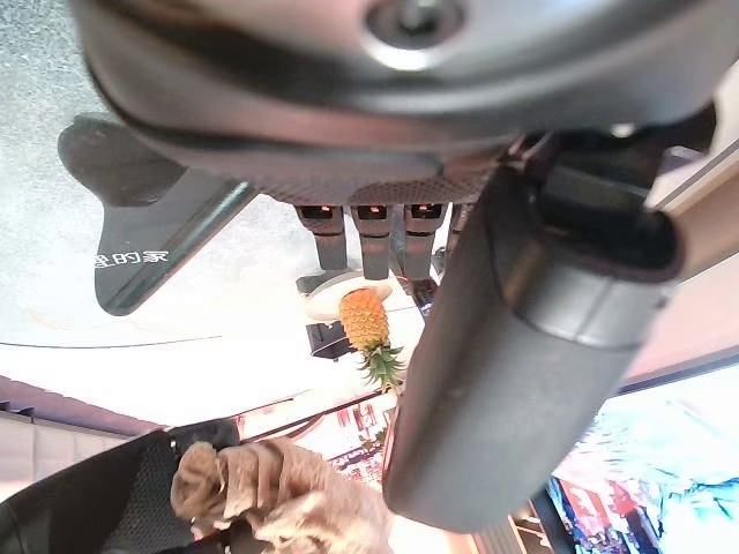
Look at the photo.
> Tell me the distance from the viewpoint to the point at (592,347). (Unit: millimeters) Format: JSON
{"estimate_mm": 56}
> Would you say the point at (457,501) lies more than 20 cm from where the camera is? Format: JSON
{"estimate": false}
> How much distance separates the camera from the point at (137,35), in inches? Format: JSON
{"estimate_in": 1.8}
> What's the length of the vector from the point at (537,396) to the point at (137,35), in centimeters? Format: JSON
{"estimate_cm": 8.2}
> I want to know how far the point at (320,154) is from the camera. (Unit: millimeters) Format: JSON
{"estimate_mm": 63}
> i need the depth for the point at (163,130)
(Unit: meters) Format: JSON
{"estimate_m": 0.060}
